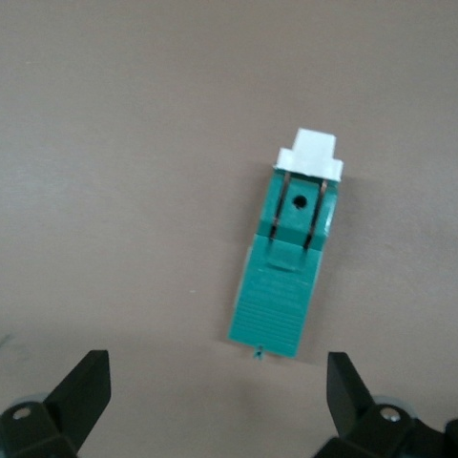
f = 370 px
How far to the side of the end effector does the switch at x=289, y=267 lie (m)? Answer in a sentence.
To be in line with the switch at x=289, y=267, the fingertips should slide 0.040 metres to the right.
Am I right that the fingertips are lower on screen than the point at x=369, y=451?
No.
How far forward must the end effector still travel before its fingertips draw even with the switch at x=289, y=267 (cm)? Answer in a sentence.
Along the tool axis, the switch at x=289, y=267 sits beyond the tool tip by 6.6 centimetres.
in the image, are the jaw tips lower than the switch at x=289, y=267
Yes.
